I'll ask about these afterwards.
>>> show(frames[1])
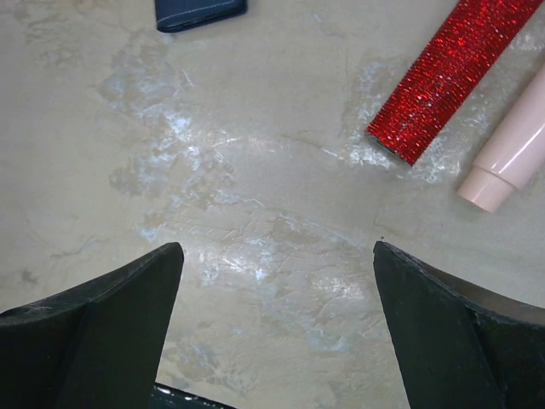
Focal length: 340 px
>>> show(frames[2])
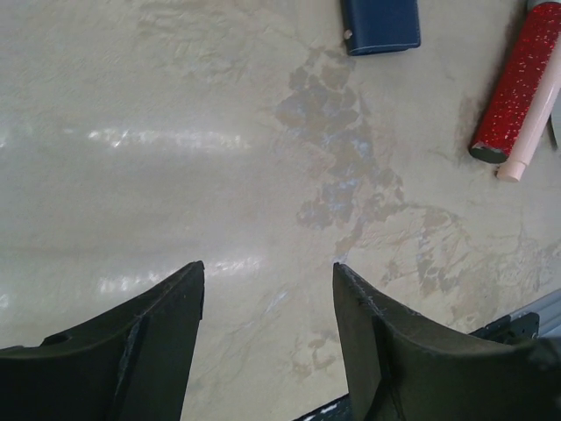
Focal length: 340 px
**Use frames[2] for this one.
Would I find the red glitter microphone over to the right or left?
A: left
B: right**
B

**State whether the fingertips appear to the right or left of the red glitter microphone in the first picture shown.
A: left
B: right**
A

